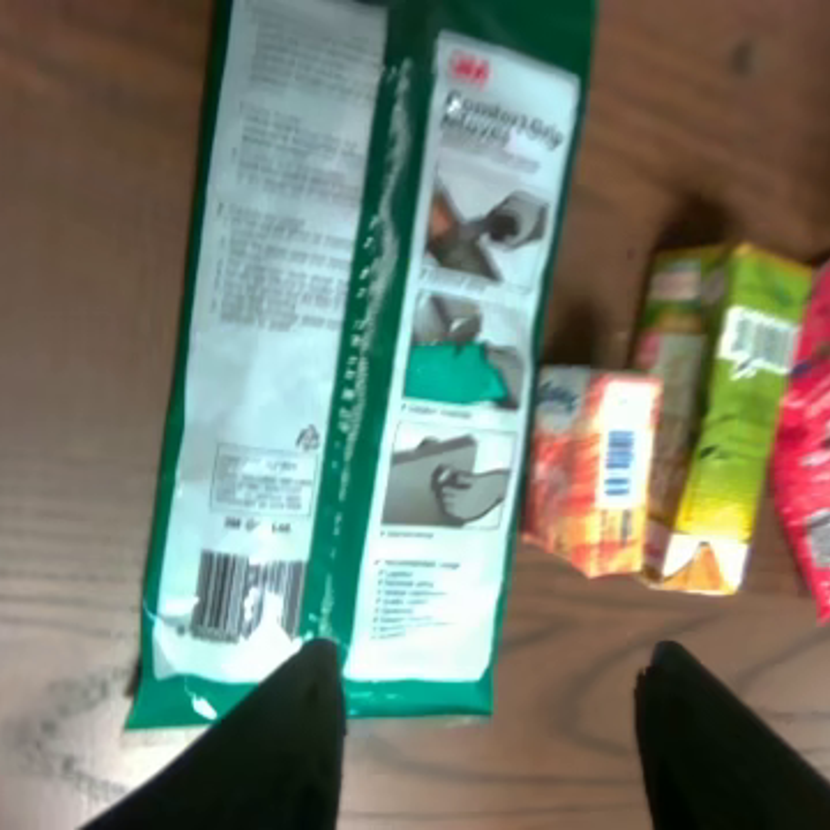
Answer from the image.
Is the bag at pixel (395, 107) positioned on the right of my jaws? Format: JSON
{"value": false}

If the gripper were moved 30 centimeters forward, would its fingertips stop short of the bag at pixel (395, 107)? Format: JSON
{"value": false}

